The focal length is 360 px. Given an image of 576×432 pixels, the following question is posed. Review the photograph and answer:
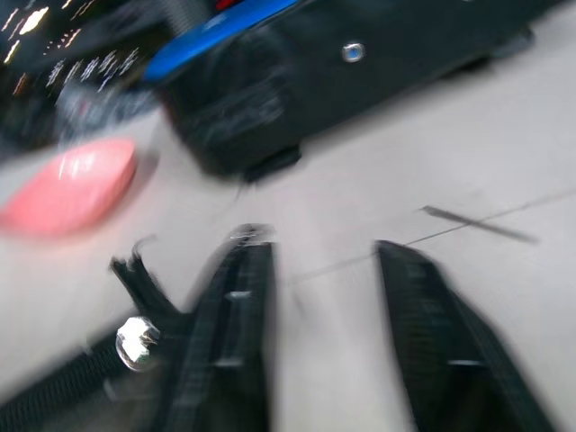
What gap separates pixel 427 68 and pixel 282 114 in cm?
13.5

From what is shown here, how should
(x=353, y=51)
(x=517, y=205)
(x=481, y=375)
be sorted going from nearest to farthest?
(x=481, y=375)
(x=517, y=205)
(x=353, y=51)

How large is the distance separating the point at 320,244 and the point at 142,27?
927 mm

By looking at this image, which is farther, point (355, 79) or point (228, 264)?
point (355, 79)

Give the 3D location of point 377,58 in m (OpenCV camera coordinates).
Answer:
(0.079, -0.134, 0.299)

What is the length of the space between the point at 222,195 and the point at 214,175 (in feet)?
0.12

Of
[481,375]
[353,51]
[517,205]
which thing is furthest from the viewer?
[353,51]

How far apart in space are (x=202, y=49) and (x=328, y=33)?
0.10m

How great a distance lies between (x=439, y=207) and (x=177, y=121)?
0.735ft

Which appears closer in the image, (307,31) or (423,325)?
(423,325)

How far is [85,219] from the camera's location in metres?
0.41

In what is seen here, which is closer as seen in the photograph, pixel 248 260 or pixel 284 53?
pixel 248 260

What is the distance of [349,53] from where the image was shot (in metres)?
0.29

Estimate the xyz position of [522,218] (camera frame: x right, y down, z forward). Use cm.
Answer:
(14.7, 0.1, 21.7)

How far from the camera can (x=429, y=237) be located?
231 millimetres

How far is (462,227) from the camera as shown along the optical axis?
8.98 inches

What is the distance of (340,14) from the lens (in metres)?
0.28

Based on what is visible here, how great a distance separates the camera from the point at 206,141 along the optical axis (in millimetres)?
327

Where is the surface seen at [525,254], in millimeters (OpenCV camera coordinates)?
(137, 22, 200)

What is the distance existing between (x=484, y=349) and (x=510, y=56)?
15.18 inches

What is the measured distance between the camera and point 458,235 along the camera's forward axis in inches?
8.83

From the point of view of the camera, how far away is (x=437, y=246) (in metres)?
0.22

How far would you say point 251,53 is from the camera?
11.20 inches
